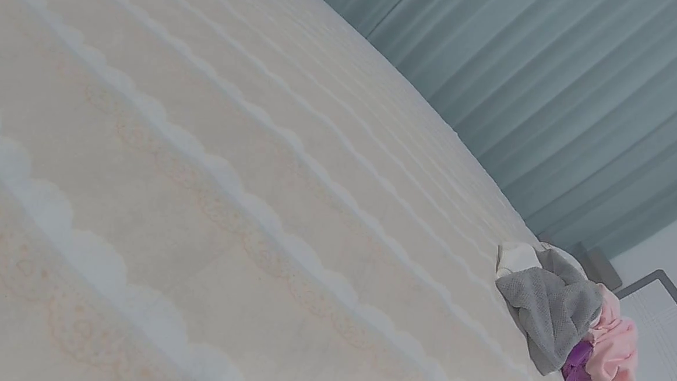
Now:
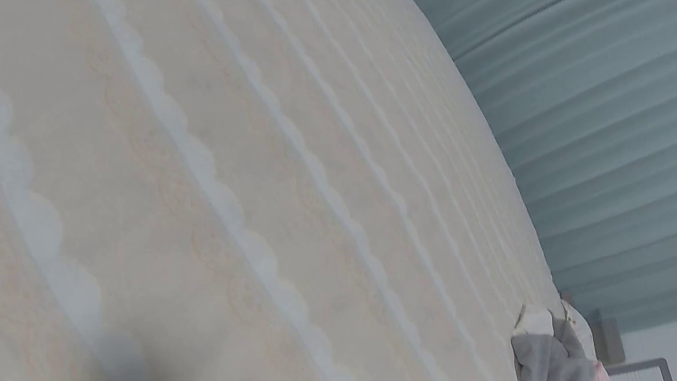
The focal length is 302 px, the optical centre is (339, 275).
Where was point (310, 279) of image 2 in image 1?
[132, 229]
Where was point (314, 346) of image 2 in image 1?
[142, 321]
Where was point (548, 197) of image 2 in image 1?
[496, 145]
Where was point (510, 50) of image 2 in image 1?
[418, 13]
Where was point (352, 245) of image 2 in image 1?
[210, 183]
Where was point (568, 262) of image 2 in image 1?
[536, 204]
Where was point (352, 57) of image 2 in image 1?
[217, 18]
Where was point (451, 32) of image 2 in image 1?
[355, 12]
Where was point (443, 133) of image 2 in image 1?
[354, 84]
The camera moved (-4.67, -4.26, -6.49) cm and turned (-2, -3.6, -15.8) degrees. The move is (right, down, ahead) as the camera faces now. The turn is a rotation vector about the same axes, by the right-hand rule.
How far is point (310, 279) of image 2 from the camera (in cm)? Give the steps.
Match in image 1: (132, 229)
Lens distortion: too large to triangulate
Estimated depth ≈ 16.6 cm
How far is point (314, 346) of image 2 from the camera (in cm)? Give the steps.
Match in image 1: (142, 321)
Lens distortion: too large to triangulate
Estimated depth ≈ 15.6 cm
